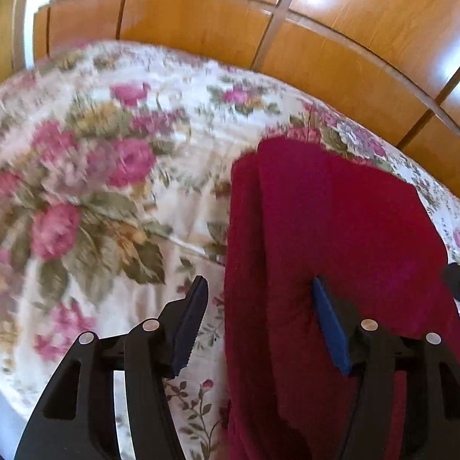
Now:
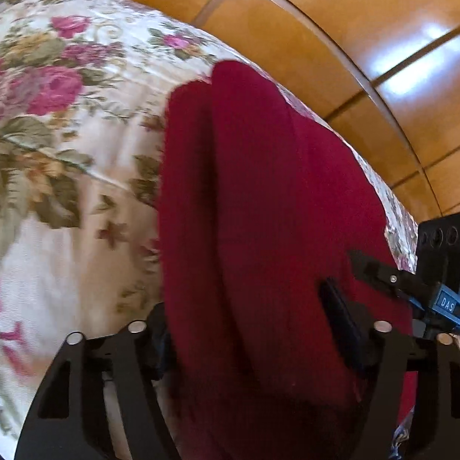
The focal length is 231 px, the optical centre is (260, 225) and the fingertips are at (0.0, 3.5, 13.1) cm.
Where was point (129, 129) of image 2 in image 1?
[201, 197]
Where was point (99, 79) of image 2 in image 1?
[169, 149]
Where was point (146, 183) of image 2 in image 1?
[219, 246]
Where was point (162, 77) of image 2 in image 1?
[227, 140]
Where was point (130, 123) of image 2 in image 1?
[203, 191]
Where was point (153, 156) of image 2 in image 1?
[224, 221]
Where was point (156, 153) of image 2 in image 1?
[227, 218]
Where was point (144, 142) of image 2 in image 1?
[216, 208]
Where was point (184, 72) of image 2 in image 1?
[248, 130]
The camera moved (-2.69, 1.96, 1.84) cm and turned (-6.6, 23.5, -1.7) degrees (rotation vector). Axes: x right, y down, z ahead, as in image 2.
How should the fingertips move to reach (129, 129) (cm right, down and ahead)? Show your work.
Match in image 1: (201, 197)
Lens distortion: too large to triangulate
Estimated depth: about 12.5 cm
Right of the camera: about -8.7 cm
Down from the camera: about -6.3 cm
From the fingertips = (right, down, depth) - fingertips = (-8.7, -6.3, 12.5) - (0.0, 3.5, 13.1) = (-8.7, -9.8, -0.6) cm
Between the fingers? no
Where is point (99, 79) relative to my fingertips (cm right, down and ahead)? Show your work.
Match in image 1: (169, 149)
Lens distortion: too large to triangulate
Estimated depth: about 11.8 cm
Right of the camera: about -12.3 cm
Down from the camera: about -11.2 cm
From the fingertips = (right, down, depth) - fingertips = (-12.3, -11.2, 11.8) - (0.0, 3.5, 13.1) = (-12.3, -14.7, -1.3) cm
Between the fingers? no
